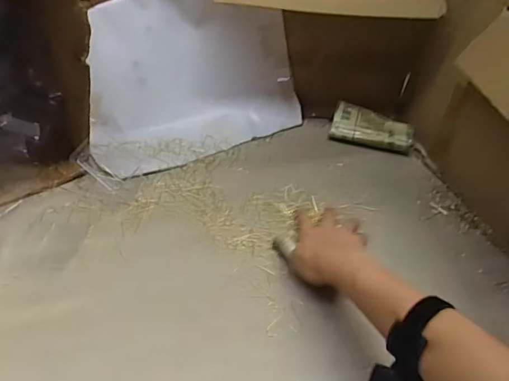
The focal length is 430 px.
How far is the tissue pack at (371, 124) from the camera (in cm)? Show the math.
Edges: (332, 118), (413, 140)
Real size ≈ 15.4 cm
Size in pixels = √((413 - 332)² + (140 - 118)²) = 84 px
Distance from the camera = focal length × real size / size in pixels = 430 × 15.4 / 84 = 78.8 cm
